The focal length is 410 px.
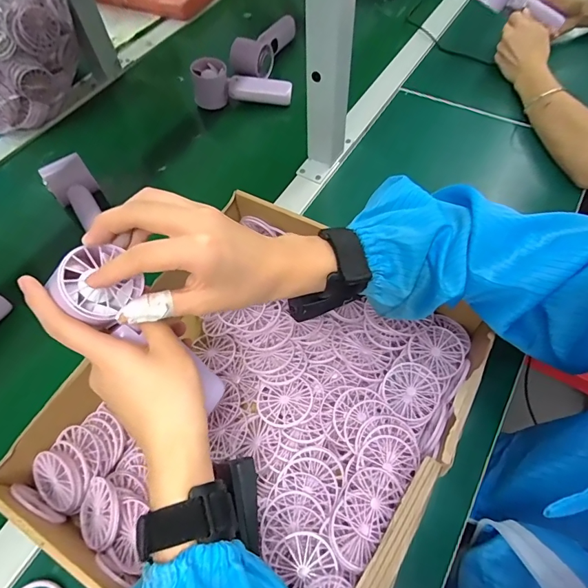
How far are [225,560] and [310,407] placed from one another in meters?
0.15

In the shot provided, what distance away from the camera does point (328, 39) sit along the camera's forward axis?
43.4 cm

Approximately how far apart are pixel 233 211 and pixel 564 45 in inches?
26.54

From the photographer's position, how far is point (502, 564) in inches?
10.87

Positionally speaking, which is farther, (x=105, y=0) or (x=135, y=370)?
(x=105, y=0)

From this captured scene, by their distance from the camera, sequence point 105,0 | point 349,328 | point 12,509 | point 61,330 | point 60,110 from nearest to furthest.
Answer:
1. point 61,330
2. point 12,509
3. point 349,328
4. point 60,110
5. point 105,0

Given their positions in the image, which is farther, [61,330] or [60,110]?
[60,110]

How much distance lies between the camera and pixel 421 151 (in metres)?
0.63

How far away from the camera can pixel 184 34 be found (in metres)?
0.86

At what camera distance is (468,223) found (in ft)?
1.06

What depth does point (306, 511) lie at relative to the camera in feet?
1.05

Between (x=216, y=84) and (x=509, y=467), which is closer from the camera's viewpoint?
(x=509, y=467)

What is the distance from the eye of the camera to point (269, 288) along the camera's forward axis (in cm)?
29.4

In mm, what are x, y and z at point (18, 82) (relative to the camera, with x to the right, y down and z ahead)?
(-396, -304, 585)

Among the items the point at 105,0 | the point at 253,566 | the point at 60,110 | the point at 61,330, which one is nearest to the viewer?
the point at 253,566

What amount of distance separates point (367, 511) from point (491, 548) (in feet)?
0.29

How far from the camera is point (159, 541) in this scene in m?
0.23

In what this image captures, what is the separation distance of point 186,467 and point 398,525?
15.9cm

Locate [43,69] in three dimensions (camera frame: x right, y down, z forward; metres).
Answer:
(-0.365, -0.327, 0.593)

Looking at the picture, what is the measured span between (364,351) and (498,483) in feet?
0.51

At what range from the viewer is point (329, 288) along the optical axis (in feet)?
1.06

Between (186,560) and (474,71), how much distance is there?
771 millimetres

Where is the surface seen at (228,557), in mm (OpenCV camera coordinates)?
(-37, 149, 230)
